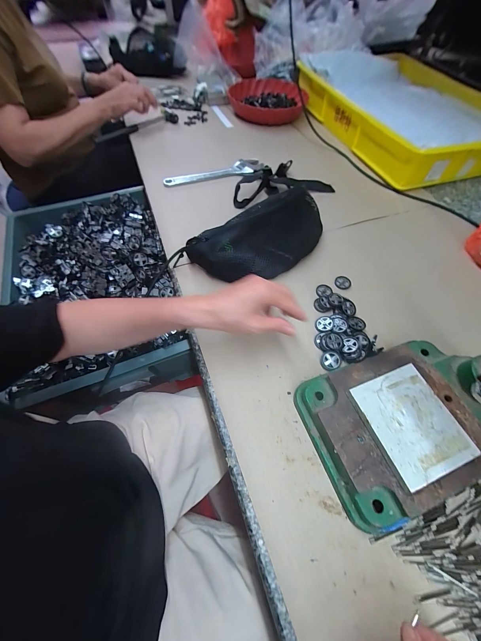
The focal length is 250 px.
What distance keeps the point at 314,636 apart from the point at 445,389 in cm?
28.4

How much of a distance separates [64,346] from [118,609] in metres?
0.30

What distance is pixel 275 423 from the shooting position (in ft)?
1.04

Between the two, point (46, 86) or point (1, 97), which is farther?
point (46, 86)

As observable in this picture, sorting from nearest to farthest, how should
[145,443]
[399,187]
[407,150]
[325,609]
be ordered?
[325,609], [145,443], [407,150], [399,187]

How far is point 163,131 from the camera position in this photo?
2.384 feet

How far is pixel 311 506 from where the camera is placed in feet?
0.90

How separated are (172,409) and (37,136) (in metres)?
0.73

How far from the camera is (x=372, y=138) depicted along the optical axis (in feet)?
1.99

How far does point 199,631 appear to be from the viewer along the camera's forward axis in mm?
329

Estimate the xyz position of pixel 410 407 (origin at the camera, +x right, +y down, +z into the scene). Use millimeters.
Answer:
(192, 98, 281)

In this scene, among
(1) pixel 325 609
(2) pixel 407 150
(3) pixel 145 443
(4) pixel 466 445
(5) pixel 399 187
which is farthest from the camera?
(5) pixel 399 187

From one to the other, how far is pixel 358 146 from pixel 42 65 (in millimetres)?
804

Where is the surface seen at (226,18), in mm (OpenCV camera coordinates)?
(-52, -1153, 950)

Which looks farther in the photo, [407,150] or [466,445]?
[407,150]

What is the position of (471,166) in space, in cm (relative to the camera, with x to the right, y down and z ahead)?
(55.2, -36.8, 59.4)

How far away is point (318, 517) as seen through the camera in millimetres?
268

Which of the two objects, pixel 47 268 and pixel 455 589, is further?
pixel 47 268

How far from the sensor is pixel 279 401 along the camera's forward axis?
333 millimetres

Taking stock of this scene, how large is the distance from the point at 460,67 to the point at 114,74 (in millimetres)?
1147

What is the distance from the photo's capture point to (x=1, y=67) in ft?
1.72

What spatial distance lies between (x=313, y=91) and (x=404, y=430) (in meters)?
0.92

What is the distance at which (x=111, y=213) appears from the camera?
23.67 inches
